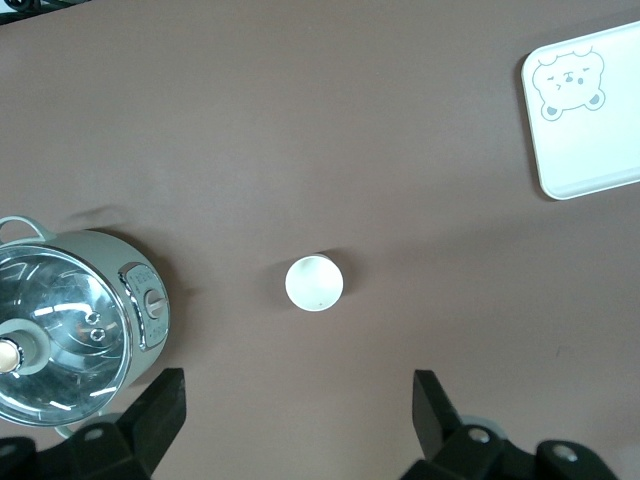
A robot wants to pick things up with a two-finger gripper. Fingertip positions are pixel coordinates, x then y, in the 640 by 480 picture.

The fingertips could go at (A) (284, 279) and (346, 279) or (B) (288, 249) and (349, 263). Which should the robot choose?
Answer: A

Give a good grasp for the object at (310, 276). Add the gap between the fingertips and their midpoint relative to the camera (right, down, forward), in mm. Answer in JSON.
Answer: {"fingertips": [[284, 273], [345, 285]], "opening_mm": 90, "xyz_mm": [-12, 50, 558]}

